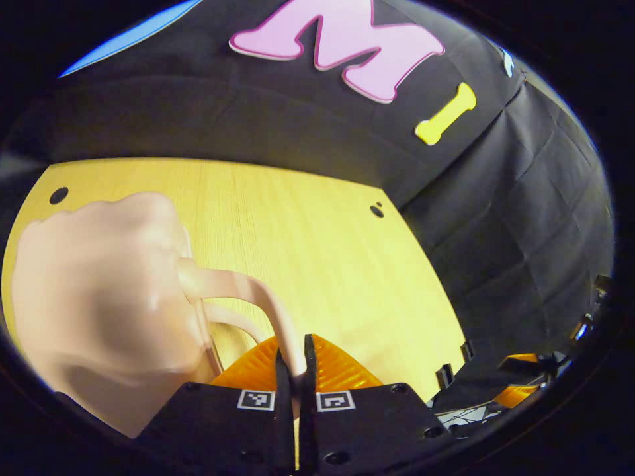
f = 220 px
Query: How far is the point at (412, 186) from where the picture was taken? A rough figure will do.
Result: 702 mm
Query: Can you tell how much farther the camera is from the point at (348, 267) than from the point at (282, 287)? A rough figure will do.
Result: 106 mm
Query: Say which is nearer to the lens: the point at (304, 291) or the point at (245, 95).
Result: the point at (245, 95)
